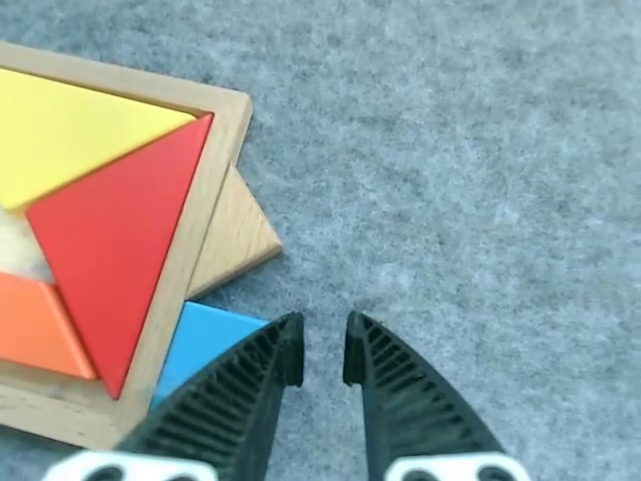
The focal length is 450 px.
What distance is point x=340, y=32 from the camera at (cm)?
17.2 cm
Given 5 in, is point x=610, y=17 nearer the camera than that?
no
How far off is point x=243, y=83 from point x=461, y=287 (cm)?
10.6 cm
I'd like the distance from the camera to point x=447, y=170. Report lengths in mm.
158 mm
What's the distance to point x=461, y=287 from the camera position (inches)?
5.8 in
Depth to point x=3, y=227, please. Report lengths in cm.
14.8 cm
